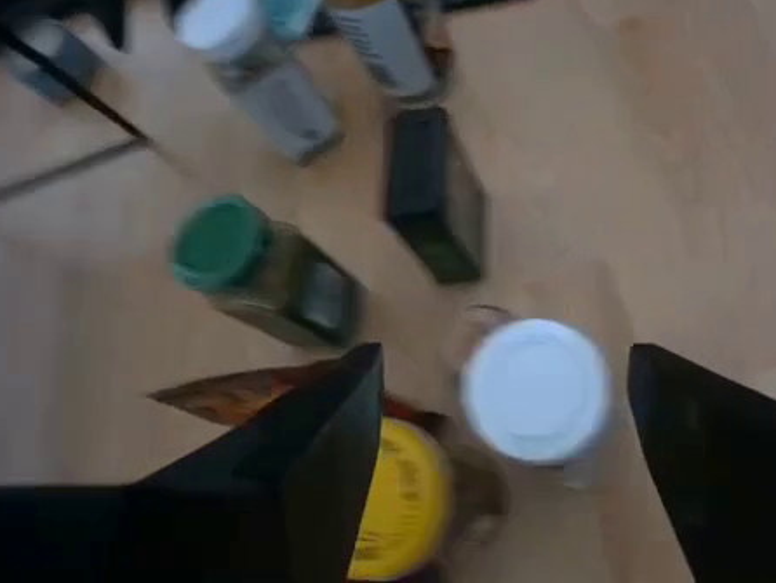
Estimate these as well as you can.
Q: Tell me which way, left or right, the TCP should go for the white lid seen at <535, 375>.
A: right
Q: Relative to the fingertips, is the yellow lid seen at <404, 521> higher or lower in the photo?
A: Lower.
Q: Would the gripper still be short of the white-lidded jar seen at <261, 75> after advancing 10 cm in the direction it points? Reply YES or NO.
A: YES.
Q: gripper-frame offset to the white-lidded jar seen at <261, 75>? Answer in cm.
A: 11.9 to the left / 5.3 up / 23.2 forward
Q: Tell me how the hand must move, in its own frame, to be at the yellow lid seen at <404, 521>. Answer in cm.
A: 2.6 to the left / 7.2 down / 3.7 forward
